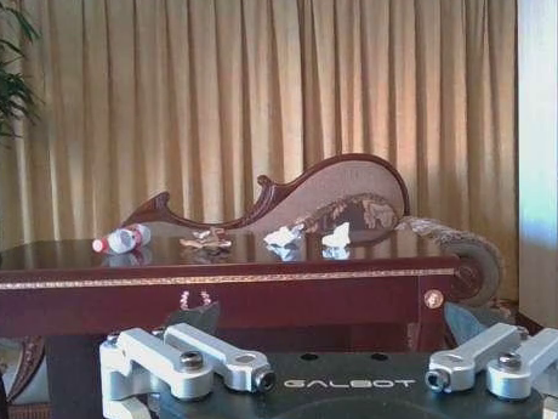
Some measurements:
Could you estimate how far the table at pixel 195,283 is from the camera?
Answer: I'd say 108cm.
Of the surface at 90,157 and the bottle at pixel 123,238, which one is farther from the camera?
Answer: The surface at 90,157 sits farther back.
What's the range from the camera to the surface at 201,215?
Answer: Close to 324cm.
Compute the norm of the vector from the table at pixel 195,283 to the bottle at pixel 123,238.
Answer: About 28cm, straight-line.
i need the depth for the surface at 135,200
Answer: It's about 324cm away.
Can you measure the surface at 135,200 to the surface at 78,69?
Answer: Approximately 93cm.
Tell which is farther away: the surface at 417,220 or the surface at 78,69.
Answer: That's the surface at 78,69.
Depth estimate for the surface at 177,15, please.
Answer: Roughly 314cm.
